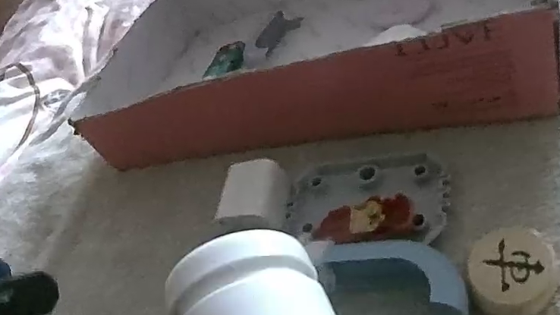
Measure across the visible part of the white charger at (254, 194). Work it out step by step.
Actual span ≈ 2.9 cm
Edge pixels: (221, 195), (289, 193)
Span in the image = √((289 - 221)² + (195 - 193)²) = 68 px
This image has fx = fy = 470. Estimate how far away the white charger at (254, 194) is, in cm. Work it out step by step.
Depth = focal length × actual span / span in the image = 470 × 2.9 / 68 = 20.0 cm
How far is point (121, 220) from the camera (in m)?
0.271
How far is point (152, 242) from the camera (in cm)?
24.4
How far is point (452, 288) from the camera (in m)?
0.133
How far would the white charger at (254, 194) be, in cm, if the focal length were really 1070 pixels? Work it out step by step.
Depth = focal length × actual span / span in the image = 1070 × 2.9 / 68 = 45.6 cm
